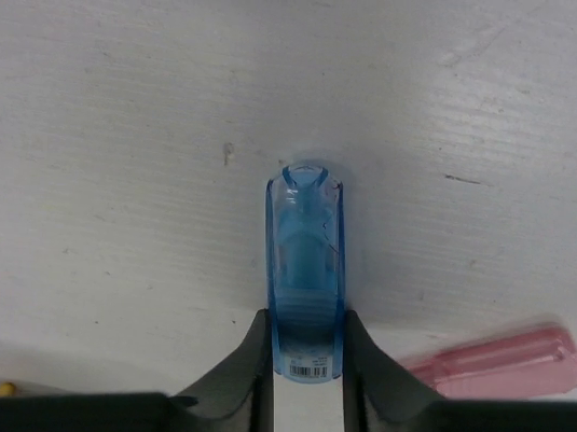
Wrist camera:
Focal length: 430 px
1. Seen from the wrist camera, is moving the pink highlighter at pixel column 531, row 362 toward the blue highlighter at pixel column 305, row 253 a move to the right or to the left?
Left.
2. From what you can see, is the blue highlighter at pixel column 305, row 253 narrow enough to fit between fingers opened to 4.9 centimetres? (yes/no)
Yes.
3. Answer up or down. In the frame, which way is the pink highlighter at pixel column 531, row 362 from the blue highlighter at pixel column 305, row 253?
Down.
